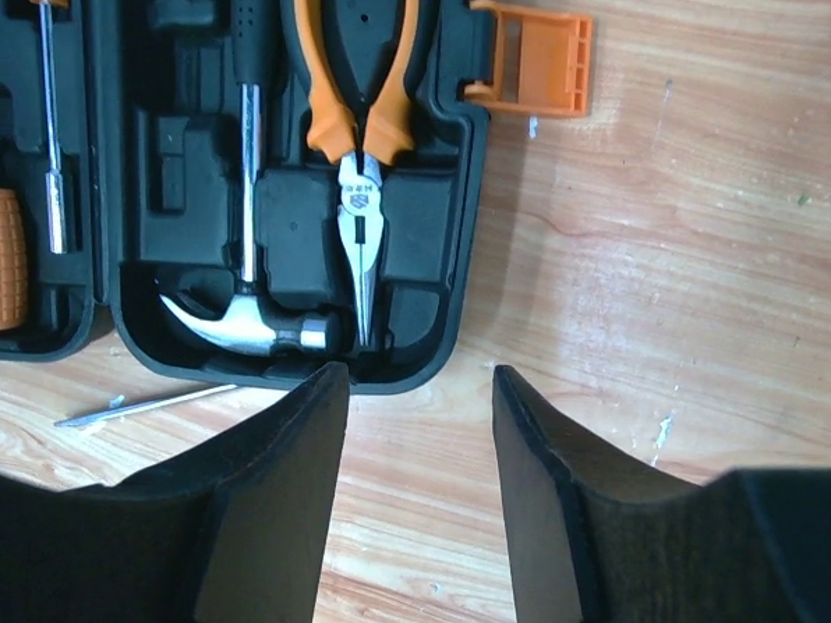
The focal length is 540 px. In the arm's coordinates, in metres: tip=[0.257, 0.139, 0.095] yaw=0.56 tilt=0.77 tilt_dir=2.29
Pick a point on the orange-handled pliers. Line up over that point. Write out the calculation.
Orange-handled pliers: pixel (332, 130)
Where the gripper would land: (444, 346)
Error right in the picture ≈ -0.043 m
Error up in the picture ≈ 0.079 m
Picture right, in the arm's axes = (cos(yaw), sin(yaw)) = (cos(0.56), sin(0.56)) = (0.847, 0.531)
Picture up, in the arm's axes = (-sin(yaw), cos(yaw)) = (-0.531, 0.847)
Move = error right × picture right + error up × picture up = -0.043 × (0.847, 0.531) + 0.079 × (-0.531, 0.847) = (-0.078, 0.044) m
Goal = tip + move = (0.257, 0.139) + (-0.078, 0.044) = (0.179, 0.183) m
Distance to move = √((-0.078)² + 0.044²) = 0.090 m
Lined up before moving (within 0.02 m)? 0.090 ≥ 0.02, so no
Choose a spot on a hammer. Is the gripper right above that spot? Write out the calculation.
Hammer: pixel (253, 328)
Where the gripper would land: (444, 346)
Error right in the picture ≈ -0.080 m
Error up in the picture ≈ 0.003 m
Picture right, in the arm's axes = (cos(yaw), sin(yaw)) = (cos(0.56), sin(0.56)) = (0.847, 0.531)
Picture up, in the arm's axes = (-sin(yaw), cos(yaw)) = (-0.531, 0.847)
Move = error right × picture right + error up × picture up = -0.080 × (0.847, 0.531) + 0.003 × (-0.531, 0.847) = (-0.069, -0.040) m
Goal = tip + move = (0.257, 0.139) + (-0.069, -0.040) = (0.188, 0.099) m
Distance to move = √((-0.069)² + (-0.040)²) = 0.080 m
Lined up (within 0.02 m)? 0.080 ≥ 0.02, so no
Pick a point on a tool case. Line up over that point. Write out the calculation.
Tool case: pixel (147, 101)
Where the gripper would land: (444, 346)
Error right in the picture ≈ -0.121 m
Error up in the picture ≈ 0.093 m
Picture right, in the arm's axes = (cos(yaw), sin(yaw)) = (cos(0.56), sin(0.56)) = (0.847, 0.531)
Picture up, in the arm's axes = (-sin(yaw), cos(yaw)) = (-0.531, 0.847)
Move = error right × picture right + error up × picture up = -0.121 × (0.847, 0.531) + 0.093 × (-0.531, 0.847) = (-0.152, 0.015) m
Goal = tip + move = (0.257, 0.139) + (-0.152, 0.015) = (0.105, 0.154) m
Distance to move = √((-0.152)² + 0.015²) = 0.153 m
Lined up before moving (within 0.02 m)? 0.153 ≥ 0.02, so no
